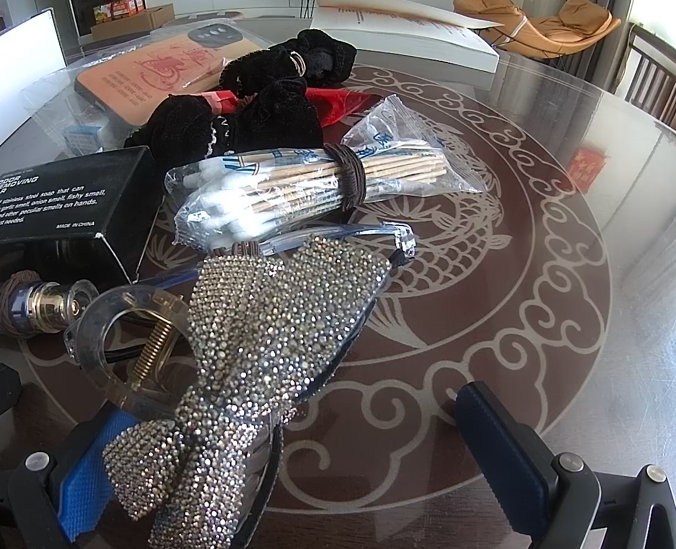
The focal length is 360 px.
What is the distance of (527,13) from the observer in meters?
1.74

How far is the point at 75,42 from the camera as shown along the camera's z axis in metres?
2.15

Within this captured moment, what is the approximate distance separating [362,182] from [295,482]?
0.12 metres

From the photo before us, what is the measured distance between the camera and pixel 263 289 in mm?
78

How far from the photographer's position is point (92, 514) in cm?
5.6

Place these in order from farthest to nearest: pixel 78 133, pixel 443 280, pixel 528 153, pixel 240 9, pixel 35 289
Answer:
pixel 240 9 > pixel 528 153 > pixel 78 133 > pixel 443 280 > pixel 35 289

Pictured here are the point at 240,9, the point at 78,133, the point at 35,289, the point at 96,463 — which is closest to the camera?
the point at 96,463

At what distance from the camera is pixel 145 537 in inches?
3.08

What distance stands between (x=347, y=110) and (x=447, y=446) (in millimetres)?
174

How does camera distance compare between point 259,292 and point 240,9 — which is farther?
point 240,9

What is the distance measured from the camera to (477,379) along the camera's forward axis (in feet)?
0.40

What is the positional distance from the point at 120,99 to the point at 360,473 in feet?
0.76

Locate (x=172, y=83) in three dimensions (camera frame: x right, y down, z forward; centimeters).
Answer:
(-10.6, -12.9, 19.7)

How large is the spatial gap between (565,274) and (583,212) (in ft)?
0.22

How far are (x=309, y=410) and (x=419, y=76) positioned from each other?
29.6 centimetres

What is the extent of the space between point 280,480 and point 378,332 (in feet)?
0.21

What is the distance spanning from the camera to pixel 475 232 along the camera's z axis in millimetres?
168

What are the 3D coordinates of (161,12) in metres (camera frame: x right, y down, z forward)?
(-1.280, -2.031, 1.969)

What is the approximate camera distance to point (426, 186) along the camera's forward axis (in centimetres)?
15.9

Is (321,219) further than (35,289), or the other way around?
(321,219)

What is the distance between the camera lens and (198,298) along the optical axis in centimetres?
7.8

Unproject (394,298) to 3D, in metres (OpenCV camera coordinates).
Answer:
(0.022, 0.009, 0.141)

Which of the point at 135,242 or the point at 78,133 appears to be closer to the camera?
the point at 135,242
